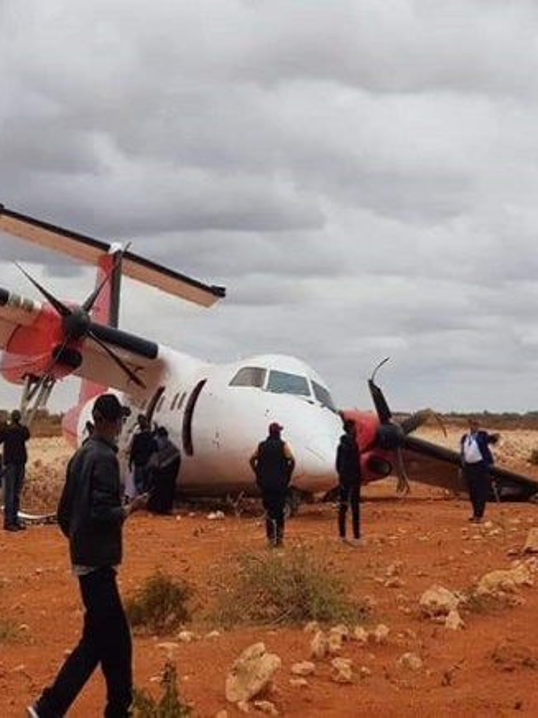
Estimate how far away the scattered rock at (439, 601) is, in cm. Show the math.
Opposite edges: (419, 601), (460, 601)
Real size ≈ 34.6 cm
Size in pixels = 460 − 419 = 41 px
Focal length ≈ 1300 px
Distance from the camera = focal length × real size / size in pixels = 1300 × 34.6 / 41 = 1097.1 cm
